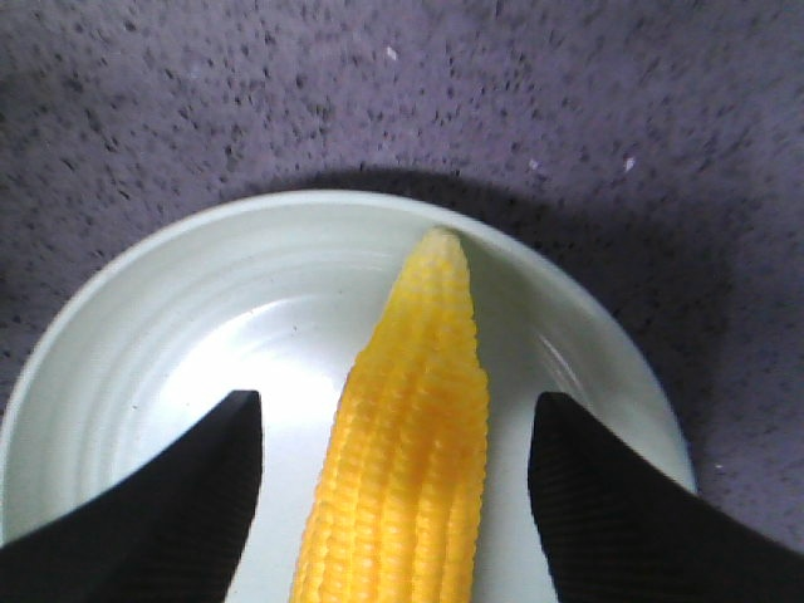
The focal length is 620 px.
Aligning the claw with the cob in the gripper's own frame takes 1 mm to the left and 28 mm down.
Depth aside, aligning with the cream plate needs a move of 40 mm to the left and 3 mm up.
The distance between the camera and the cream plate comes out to 181 mm.
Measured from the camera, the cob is 141 mm away.
